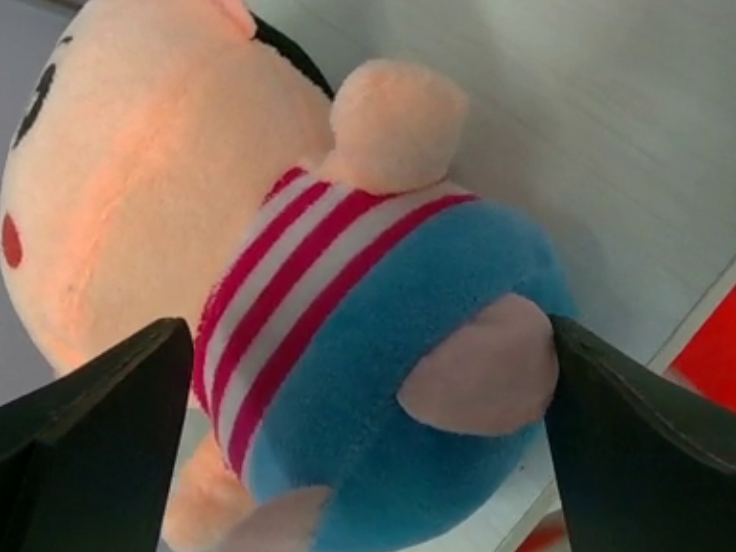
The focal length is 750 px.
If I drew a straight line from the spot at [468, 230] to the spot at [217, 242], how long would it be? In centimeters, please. 5.4
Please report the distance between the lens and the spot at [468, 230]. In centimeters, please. 14.6
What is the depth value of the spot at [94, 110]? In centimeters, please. 15.9
